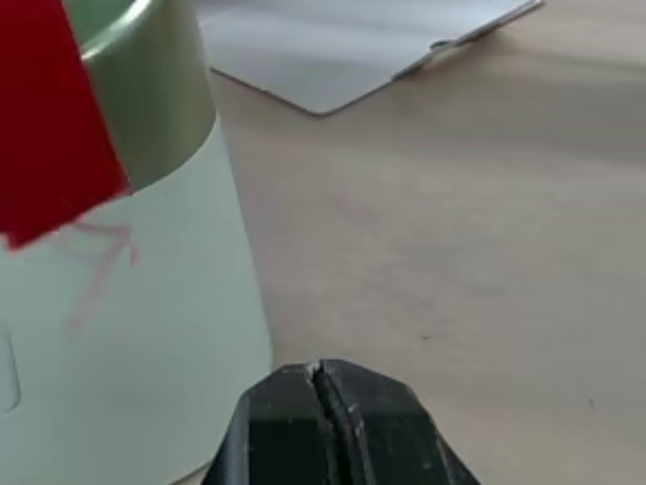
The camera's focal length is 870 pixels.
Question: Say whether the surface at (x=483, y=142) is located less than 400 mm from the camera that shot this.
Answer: yes

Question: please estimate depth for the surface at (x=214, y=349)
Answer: about 169 mm

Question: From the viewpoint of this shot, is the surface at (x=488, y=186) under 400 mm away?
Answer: yes

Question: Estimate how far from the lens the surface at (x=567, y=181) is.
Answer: about 272 mm

